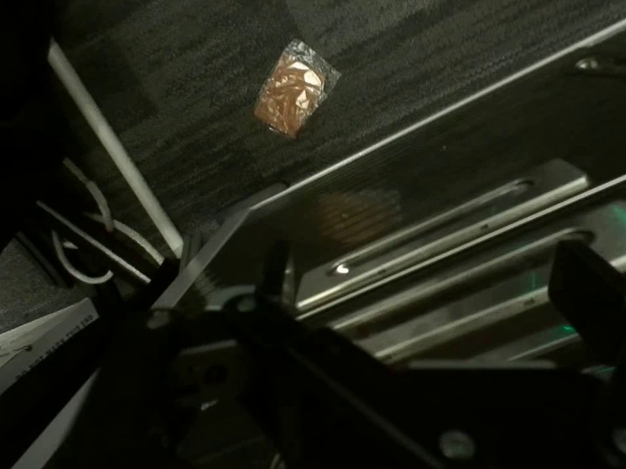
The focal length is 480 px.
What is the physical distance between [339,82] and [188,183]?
36.1cm

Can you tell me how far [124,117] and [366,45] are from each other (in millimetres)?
482

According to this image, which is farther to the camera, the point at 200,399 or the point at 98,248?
the point at 98,248

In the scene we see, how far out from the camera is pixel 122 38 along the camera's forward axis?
2.953 feet

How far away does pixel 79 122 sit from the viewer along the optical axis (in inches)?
37.86

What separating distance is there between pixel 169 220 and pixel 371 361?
3.192 feet

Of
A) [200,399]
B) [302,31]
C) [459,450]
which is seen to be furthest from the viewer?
[302,31]

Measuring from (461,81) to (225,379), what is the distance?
84.3 cm

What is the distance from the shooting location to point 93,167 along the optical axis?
988 millimetres

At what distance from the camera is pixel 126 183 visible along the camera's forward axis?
99.0 centimetres

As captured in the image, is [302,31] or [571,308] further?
[302,31]

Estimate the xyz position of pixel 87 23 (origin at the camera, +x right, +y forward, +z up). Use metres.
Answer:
(-0.411, 0.900, 0.388)

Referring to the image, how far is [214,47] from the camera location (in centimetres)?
88.4

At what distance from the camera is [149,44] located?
0.896m

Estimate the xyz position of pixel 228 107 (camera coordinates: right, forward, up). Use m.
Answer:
(-0.159, 0.916, 0.240)

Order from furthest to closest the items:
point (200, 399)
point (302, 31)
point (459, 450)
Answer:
1. point (302, 31)
2. point (200, 399)
3. point (459, 450)

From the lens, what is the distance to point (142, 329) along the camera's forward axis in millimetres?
103

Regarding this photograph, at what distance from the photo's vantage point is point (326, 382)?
0.082m

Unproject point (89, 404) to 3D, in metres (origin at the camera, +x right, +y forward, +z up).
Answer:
(-0.038, 0.084, -0.029)

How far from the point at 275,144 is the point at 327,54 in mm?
190

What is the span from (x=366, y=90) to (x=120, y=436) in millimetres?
860

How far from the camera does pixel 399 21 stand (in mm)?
830
